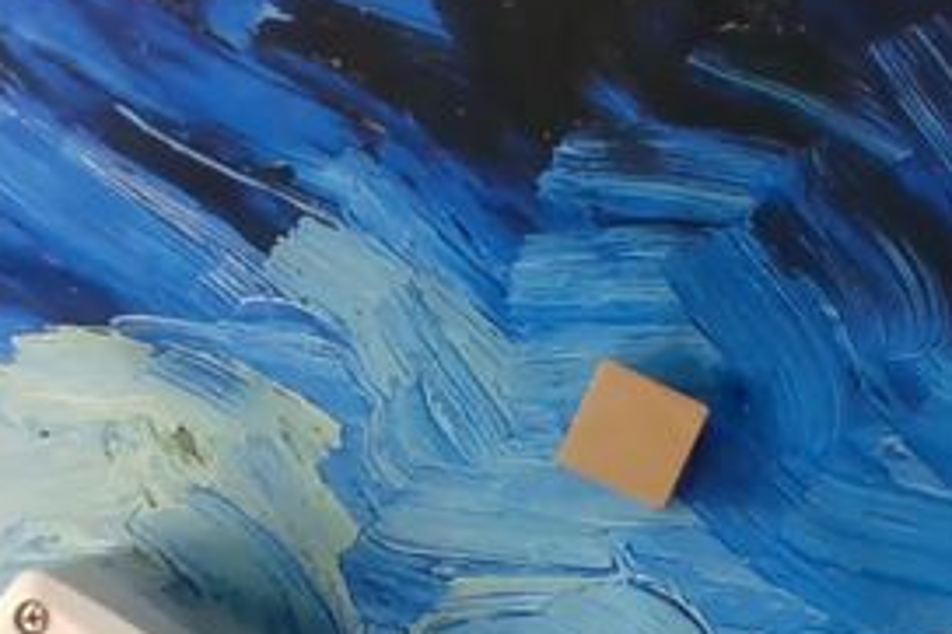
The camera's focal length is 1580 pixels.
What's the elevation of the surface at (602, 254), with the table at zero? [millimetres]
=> 0
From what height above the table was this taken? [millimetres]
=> 425
